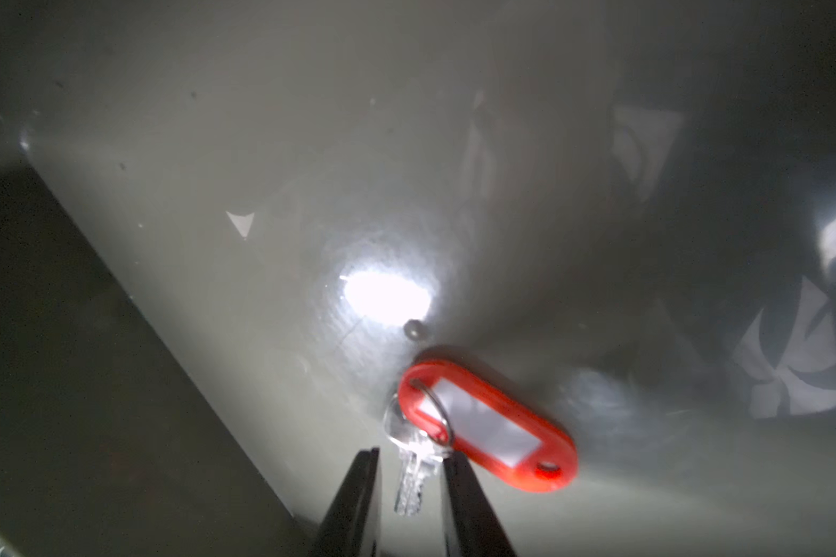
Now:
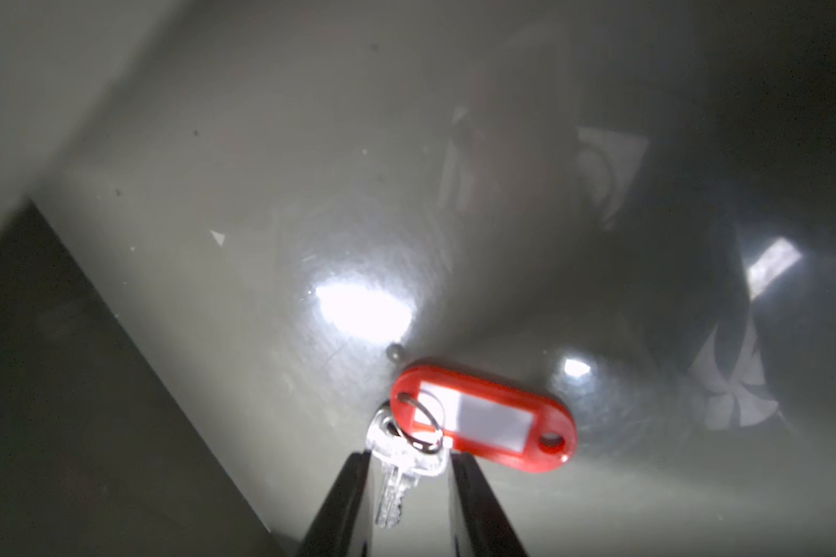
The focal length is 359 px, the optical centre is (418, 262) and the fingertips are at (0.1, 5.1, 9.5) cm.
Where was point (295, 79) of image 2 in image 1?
[297, 30]
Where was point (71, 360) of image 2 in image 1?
[88, 338]
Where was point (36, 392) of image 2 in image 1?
[55, 368]
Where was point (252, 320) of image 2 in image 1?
[265, 298]
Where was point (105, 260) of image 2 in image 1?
[116, 237]
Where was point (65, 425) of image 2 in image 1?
[84, 403]
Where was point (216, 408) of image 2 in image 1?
[233, 390]
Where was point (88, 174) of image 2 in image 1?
[89, 147]
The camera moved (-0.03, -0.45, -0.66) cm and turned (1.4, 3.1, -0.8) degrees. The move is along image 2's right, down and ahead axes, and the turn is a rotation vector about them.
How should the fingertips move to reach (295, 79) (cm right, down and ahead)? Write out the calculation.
Same point in image 1: (297, 30)
Lens distortion: small
With the camera's turn undone = (297, 30) rotated by (-1.4, -3.1, 0.8) degrees = (280, 36)
Disparity in y = 36 - 79 = -43 px
Pixels from centre = 36 - 262 = -226 px
Depth = (focal length · move down - pixels from centre · move ahead) / disparity = (359 · (-0.45) - (-226) · (-0.66)) / (-43) = (-161.55 - 149.16) / (-43) = -310.71 / (-43) = 7.2 cm
Right of the camera ≈ -2.5 cm
Down from the camera ≈ -3.4 cm
Offset = (right, down, depth) - fingertips = (-2.5, -3.4, 7.2) - (0.1, 5.1, 9.5) = (-2.6, -8.5, -2.3) cm
Between the fingers? no
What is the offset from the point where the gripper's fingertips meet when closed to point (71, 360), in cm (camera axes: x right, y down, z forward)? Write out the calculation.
Same point in image 1: (88, 338)
Lens distortion: small
With the camera's turn undone = (88, 338) rotated by (-1.4, -3.1, 0.8) degrees = (47, 347)
Disparity in x = 47 - 71 = -24 px
Pixels from centre = 47 - 418 = -371 px
Depth = (focal length · move right - pixels from centre · move ahead) / disparity = (359 · (-0.03) - (-371) · (-0.66)) / (-24) = (-10.77 - 244.86) / (-24) = -255.63 / (-24) = 10.7 cm
Right of the camera = (x - centre x) · depth / focal length = (71 - 418) · 10.7 / 359 = -10.3 cm
Down from the camera = (y - centre y) · depth / focal length = (360 - 262) · 10.7 / 359 = 2.9 cm
Offset = (right, down, depth) - fingertips = (-10.3, 2.9, 10.7) - (0.1, 5.1, 9.5) = (-10.4, -2.2, 1.2) cm
Between the fingers? no
